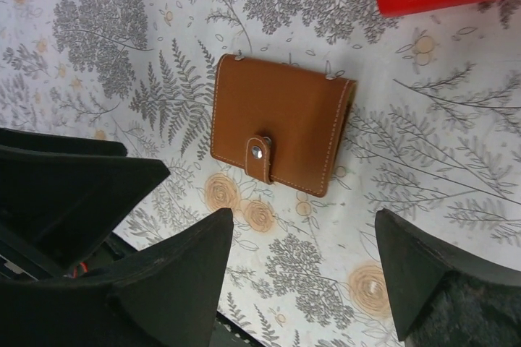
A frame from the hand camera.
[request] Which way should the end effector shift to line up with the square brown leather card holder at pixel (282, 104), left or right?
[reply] It's left for the square brown leather card holder at pixel (282, 104).
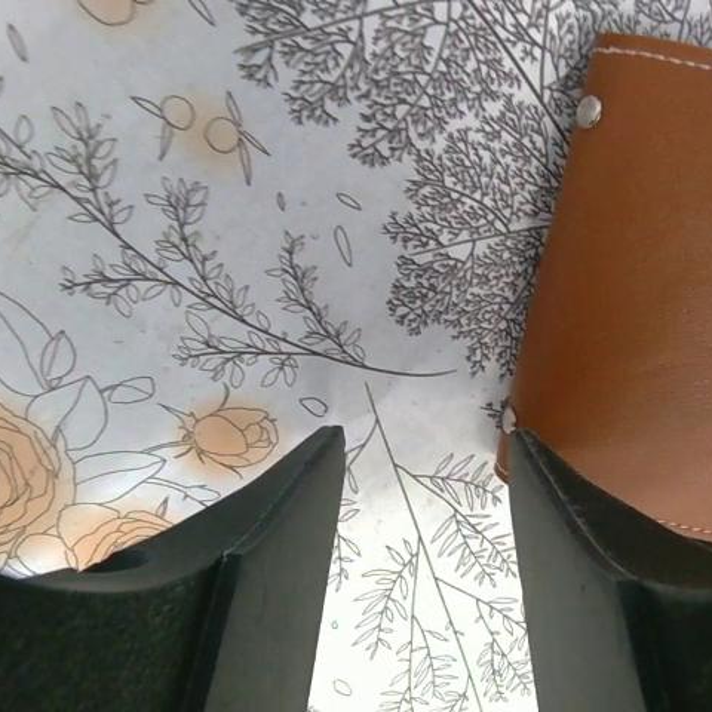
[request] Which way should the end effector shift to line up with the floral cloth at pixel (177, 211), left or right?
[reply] It's left for the floral cloth at pixel (177, 211).
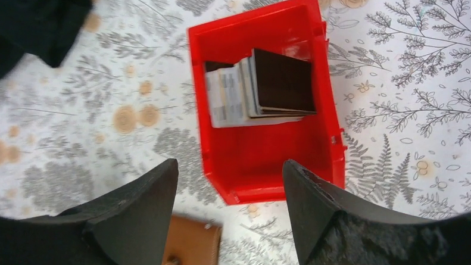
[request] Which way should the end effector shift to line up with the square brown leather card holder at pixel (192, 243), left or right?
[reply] It's left for the square brown leather card holder at pixel (192, 243).
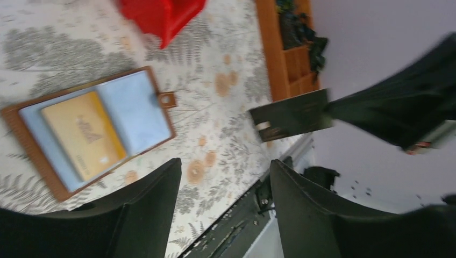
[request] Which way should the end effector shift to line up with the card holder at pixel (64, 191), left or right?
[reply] It's left for the card holder at pixel (64, 191).
